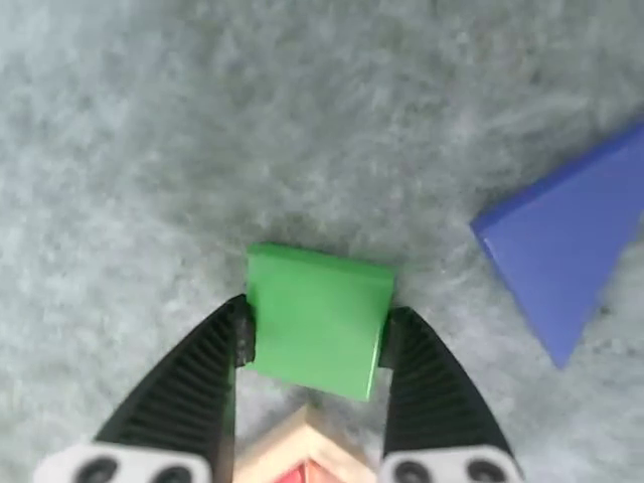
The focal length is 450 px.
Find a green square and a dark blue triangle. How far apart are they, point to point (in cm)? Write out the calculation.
Green square: at (319, 320), depth ~ 11.3 cm
Dark blue triangle: at (569, 236), depth ~ 10.5 cm
Difference across the image ~ 6.1 cm
Depth difference = 11.3 - 10.5 = 0.8 cm
Distance = sqrt(difference across the image**2 + depth difference**2) = sqrt(6.1**2 + 0.8**2) = 6.2 cm
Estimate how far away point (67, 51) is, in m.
0.108
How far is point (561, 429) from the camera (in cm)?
13.7
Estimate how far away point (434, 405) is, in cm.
8.9
